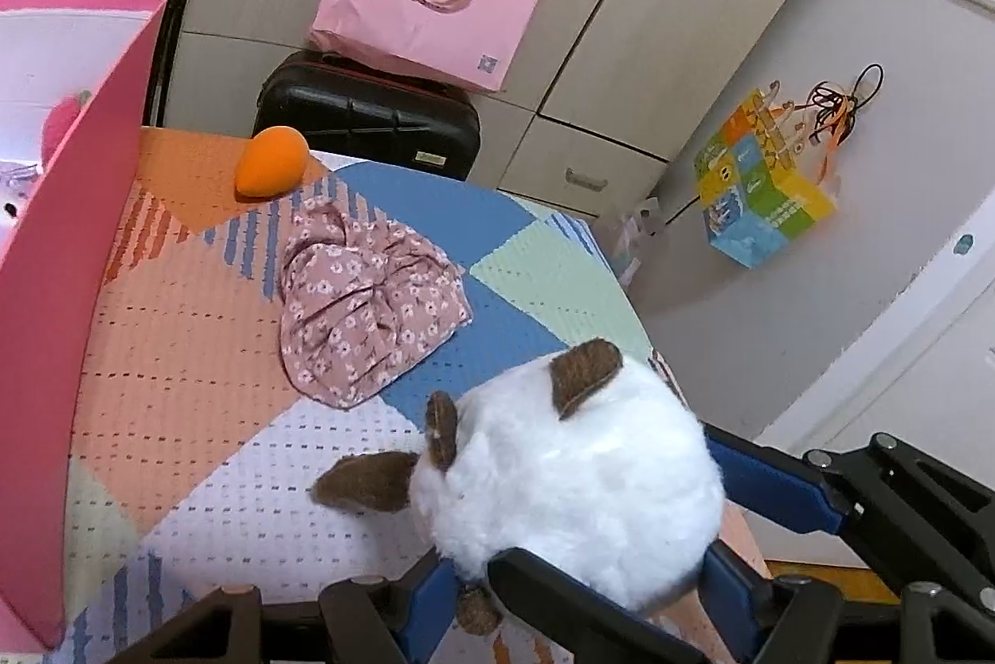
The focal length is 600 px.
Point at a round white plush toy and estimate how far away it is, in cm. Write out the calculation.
Pixel: (576, 457)
Opposite edges: (477, 581), (610, 343)
Size in pixels = sqrt((610 - 477)**2 + (581 - 343)**2) = 273 px
Actual size ~ 6.5 cm
Depth = focal length * actual size / size in pixels = 600 * 6.5 / 273 = 14.3 cm
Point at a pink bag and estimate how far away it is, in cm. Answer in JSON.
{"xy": [439, 0], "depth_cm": 69.8}
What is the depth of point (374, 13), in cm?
67.2
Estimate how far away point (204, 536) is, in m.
0.172
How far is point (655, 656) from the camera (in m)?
0.100
